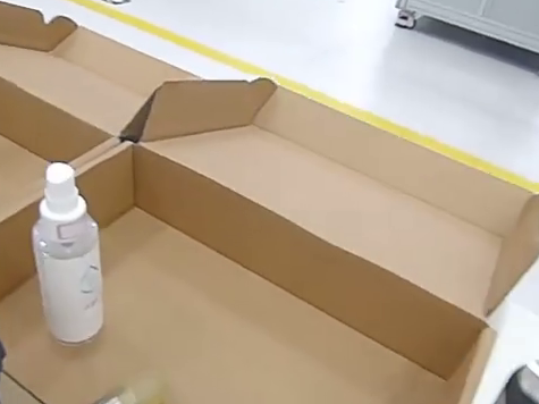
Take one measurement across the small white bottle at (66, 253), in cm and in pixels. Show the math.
Physical span ~ 3.8 cm
Endpoints: (34, 255), (99, 251)
Span in pixels = sqrt((99 - 34)**2 + (255 - 251)**2) = 65 px
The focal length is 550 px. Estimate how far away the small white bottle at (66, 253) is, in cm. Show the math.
Depth = focal length * physical span / span in pixels = 550 * 3.8 / 65 = 32.2 cm
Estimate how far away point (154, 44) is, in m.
2.31
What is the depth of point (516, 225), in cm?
53.4
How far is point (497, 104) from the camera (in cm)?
236.0
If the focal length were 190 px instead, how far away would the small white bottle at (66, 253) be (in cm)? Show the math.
Depth = focal length * physical span / span in pixels = 190 * 3.8 / 65 = 11.1 cm
